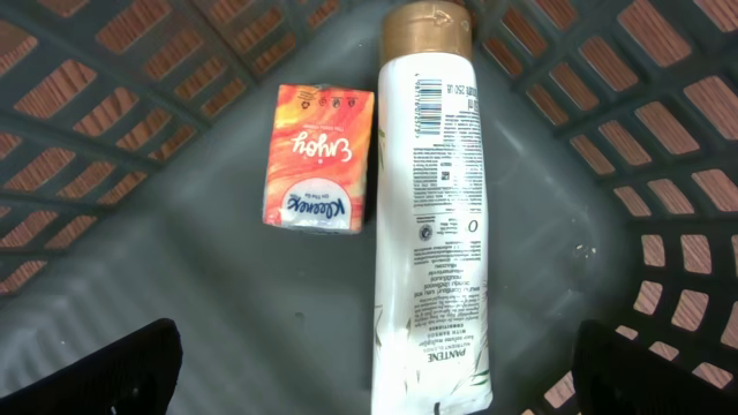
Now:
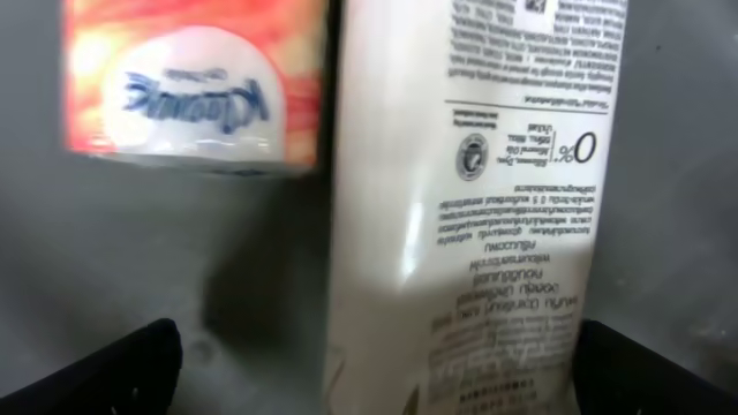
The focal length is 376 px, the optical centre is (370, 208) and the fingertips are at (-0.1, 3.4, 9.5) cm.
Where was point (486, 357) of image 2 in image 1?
[439, 312]
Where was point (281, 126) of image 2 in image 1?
[349, 216]
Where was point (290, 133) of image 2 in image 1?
[352, 218]
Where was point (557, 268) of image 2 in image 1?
[467, 274]
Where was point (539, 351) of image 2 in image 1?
[463, 310]
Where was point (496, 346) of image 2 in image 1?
[443, 307]
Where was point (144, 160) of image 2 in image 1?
[293, 228]
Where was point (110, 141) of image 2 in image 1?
[281, 220]
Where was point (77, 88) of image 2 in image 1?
[270, 200]
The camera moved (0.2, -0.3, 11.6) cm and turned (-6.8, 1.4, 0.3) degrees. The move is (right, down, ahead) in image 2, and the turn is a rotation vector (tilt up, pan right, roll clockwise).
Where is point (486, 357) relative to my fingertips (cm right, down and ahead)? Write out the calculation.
Same point in image 1: (439, 312)
Lens distortion: small
Corrected for the turn = (439, 312) rotated by (6.8, -1.4, -0.3) degrees = (428, 265)
Parallax in y = 265 - 357 = -92 px
Pixels from centre = 265 - 208 = 57 px
Depth = (focal length * move down - pixels from centre * move ahead) / parallax = (376 * (-0.3) - 57 * 11.6) / (-92) = (-112.8 - 661.2) / (-92) = -774 / (-92) = 8.4 cm
Right of the camera = (x - centre x) * depth / focal length = (486 - 370) * 8.4 / 376 = 2.6 cm
Down from the camera = (y - centre y) * depth / focal length = (357 - 208) * 8.4 / 376 = 3.3 cm
Offset = (right, down, depth) - fingertips = (2.6, 3.3, 8.4) - (-0.1, 3.4, 9.5) = (2.7, -0.1, -1.1) cm
Between the fingers? maybe
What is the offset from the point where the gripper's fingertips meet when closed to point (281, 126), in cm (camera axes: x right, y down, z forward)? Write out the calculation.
Same point in image 1: (349, 216)
Lens distortion: small
Corrected for the turn = (349, 216) rotated by (6.8, -1.4, -0.3) degrees = (340, 171)
Parallax in x = 340 - 281 = 59 px
Pixels from centre = 340 - 370 = -30 px
Depth = (focal length * move right - pixels from centre * move ahead) / parallax = (376 * 0.2 - (-30) * 11.6) / 59 = (75.2 - (-348)) / 59 = 423.2 / 59 = 7.2 cm
Right of the camera = (x - centre x) * depth / focal length = (281 - 370) * 7.2 / 376 = -1.7 cm
Down from the camera = (y - centre y) * depth / focal length = (126 - 208) * 7.2 / 376 = -1.6 cm
Offset = (right, down, depth) - fingertips = (-1.7, -1.6, 7.2) - (-0.1, 3.4, 9.5) = (-1.6, -5.0, -2.3) cm
Between the fingers? no
